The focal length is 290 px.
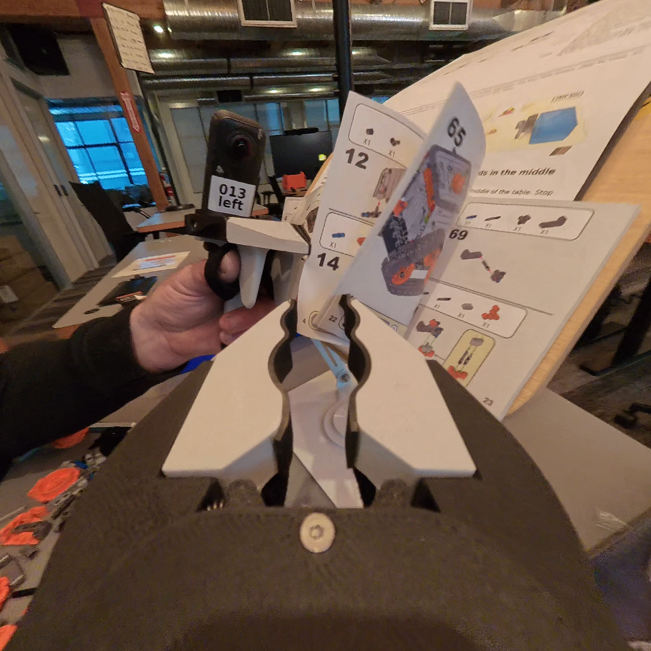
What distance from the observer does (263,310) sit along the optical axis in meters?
0.25

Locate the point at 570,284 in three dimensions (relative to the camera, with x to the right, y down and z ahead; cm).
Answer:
(12.2, -2.0, 14.9)

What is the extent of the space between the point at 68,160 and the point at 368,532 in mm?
6879

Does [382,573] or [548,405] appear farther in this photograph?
[548,405]

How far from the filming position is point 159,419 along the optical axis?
0.07m

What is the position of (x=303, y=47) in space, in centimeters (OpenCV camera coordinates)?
(-37.1, -456.2, 488.8)

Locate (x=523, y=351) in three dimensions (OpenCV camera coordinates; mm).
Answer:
(100, 13, 150)

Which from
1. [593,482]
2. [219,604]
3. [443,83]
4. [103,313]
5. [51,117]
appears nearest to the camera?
[219,604]

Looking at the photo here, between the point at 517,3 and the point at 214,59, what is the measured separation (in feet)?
16.69

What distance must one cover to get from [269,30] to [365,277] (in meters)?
5.21

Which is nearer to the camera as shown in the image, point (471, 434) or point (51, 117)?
point (471, 434)

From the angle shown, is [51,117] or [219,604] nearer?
[219,604]

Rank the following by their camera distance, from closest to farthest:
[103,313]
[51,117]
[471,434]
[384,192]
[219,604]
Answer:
[219,604] → [471,434] → [384,192] → [103,313] → [51,117]

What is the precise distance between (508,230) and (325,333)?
0.13 m

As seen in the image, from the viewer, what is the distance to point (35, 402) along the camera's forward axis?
30.1 centimetres

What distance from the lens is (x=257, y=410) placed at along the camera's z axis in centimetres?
7.5

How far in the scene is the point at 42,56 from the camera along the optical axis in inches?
165.95

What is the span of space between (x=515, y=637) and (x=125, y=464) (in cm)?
7.3

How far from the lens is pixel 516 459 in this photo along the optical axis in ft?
0.22

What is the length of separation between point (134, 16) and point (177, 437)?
317.3cm

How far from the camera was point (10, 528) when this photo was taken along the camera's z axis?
283 mm

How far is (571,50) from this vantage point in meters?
0.22

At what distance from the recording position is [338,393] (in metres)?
0.42
